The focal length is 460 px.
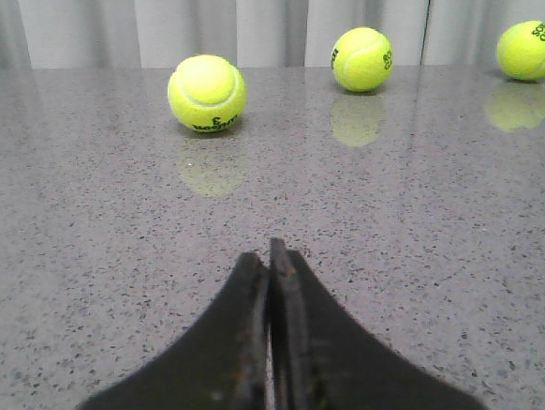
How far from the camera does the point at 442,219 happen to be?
0.28m

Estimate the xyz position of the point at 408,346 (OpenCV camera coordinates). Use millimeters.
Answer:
(57, 58, 197)

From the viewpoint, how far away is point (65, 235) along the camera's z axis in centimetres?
27.9

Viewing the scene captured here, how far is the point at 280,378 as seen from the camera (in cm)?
10.1

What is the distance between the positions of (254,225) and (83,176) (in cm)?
15.3

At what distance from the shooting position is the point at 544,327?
204mm

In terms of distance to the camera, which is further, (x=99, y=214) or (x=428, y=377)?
(x=99, y=214)

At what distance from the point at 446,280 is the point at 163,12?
1.717 ft

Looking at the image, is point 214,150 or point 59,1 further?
point 59,1

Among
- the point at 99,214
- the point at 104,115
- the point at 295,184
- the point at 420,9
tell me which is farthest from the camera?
the point at 420,9

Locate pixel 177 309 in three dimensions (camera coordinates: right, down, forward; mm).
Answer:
(-45, 49, 220)

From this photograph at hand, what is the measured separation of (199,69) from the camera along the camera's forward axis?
38.9 centimetres

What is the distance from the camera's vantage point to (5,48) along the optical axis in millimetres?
653

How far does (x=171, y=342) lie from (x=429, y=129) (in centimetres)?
31.5

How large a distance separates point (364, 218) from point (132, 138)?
0.24m

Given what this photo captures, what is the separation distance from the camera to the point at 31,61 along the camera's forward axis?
64.7 centimetres

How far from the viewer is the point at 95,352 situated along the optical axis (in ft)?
0.65

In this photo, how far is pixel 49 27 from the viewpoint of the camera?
2.002 ft

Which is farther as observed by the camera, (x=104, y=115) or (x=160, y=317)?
(x=104, y=115)

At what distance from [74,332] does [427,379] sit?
0.18 metres

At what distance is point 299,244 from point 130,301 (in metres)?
0.10

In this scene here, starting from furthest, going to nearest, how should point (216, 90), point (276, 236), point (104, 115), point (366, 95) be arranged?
1. point (366, 95)
2. point (104, 115)
3. point (216, 90)
4. point (276, 236)

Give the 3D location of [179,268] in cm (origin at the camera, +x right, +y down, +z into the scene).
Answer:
(-5.0, 3.4, 24.7)
